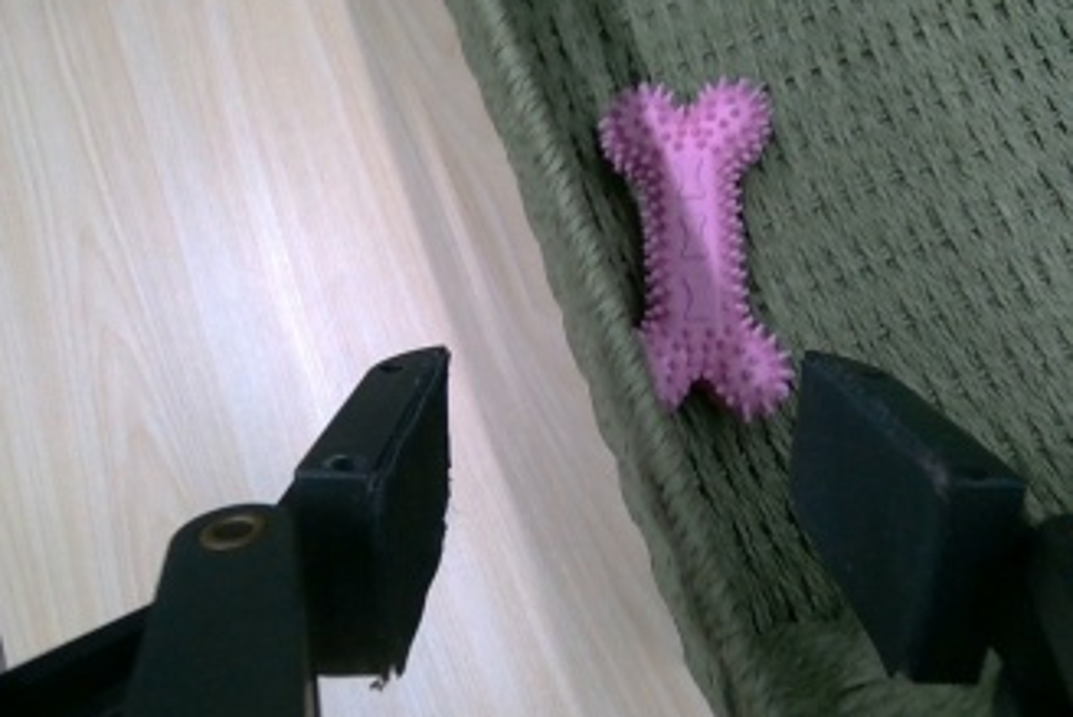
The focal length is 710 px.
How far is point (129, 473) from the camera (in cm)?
26.9
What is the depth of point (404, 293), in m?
0.27
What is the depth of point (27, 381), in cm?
27.9
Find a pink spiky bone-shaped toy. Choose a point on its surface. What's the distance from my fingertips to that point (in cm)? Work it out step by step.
Where the fingertips would meet: at (608, 388), depth ≈ 11.2 cm
Pink spiky bone-shaped toy: at (701, 250), depth ≈ 23.2 cm
Forward = object depth − fingertip depth = 23.2 − 11.2 = 12.0 cm
Right of the fingertips ≈ 4.0 cm
Down from the fingertips ≈ -3.8 cm
Straight-line distance = √(forward² + right² + down²) = √(12.0² + 4.0² + (-3.8)²) = 13.2 cm
